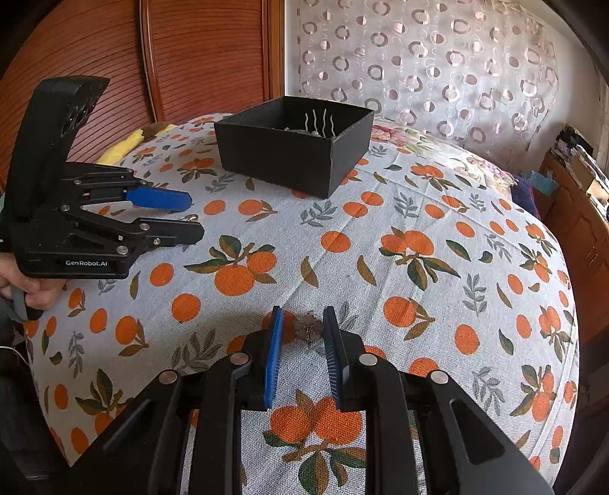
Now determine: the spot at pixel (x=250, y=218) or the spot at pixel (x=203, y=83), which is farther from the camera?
the spot at pixel (x=203, y=83)
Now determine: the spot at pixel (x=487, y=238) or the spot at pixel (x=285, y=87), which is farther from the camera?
the spot at pixel (x=285, y=87)
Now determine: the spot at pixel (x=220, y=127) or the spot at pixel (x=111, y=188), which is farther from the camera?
the spot at pixel (x=220, y=127)
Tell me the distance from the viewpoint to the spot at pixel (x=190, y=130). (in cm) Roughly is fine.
34 centimetres
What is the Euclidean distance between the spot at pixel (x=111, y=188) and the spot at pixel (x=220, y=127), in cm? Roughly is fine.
12 centimetres
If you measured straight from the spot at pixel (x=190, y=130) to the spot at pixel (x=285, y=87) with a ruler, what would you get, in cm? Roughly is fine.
217 centimetres
